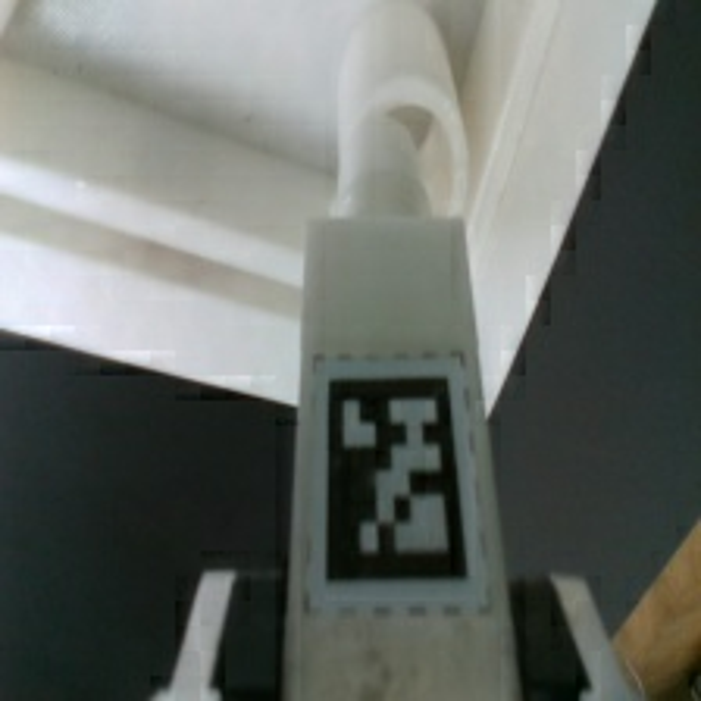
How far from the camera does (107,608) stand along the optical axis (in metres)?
0.247

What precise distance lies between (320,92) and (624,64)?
0.077 m

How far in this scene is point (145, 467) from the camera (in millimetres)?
205

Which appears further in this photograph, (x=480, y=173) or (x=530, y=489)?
(x=530, y=489)

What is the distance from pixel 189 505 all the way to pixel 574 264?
0.539ft

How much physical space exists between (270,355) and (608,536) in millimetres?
182

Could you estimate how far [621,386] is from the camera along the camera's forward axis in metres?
0.199

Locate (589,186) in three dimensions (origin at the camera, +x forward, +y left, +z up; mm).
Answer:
(161, -76, 29)

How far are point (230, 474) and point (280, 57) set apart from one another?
10.8 cm

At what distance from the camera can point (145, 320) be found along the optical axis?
5.49 inches

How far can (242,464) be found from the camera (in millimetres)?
207

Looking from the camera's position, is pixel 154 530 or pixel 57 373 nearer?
pixel 57 373

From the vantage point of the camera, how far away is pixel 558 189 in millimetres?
126

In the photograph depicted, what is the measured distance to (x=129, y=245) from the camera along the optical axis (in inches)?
5.21

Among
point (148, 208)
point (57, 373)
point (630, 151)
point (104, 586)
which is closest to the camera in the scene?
point (148, 208)

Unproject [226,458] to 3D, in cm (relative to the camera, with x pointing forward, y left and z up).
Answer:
(20.5, 5.3, -2.6)

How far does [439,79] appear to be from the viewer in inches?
4.78

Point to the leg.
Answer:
(392, 408)
